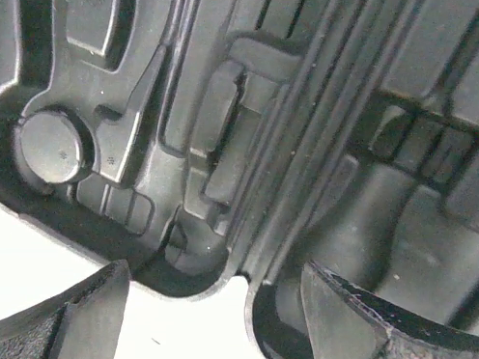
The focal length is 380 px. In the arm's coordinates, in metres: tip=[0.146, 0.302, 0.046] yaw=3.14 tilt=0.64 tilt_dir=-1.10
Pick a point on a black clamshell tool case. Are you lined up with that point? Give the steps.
Black clamshell tool case: pixel (205, 135)
Spot straight below the gripper: (220, 260)
Error right in the picture ≈ -0.009 m
Error up in the picture ≈ 0.049 m
Picture right, in the arm's axes = (cos(yaw), sin(yaw)) = (cos(3.14), sin(3.14)) = (-1.000, 0.002)
Picture up, in the arm's axes = (-sin(yaw), cos(yaw)) = (-0.002, -1.000)
Move = error right × picture right + error up × picture up = -0.009 × (-1.000, 0.002) + 0.049 × (-0.002, -1.000) = (0.009, -0.049) m
Target = tip + move = (0.146, 0.302) + (0.009, -0.049) = (0.155, 0.253) m
Length of the move = √(0.009² + (-0.049)²) = 0.050 m
Lined up (within 0.02 m)? 0.050 ≥ 0.02, so no
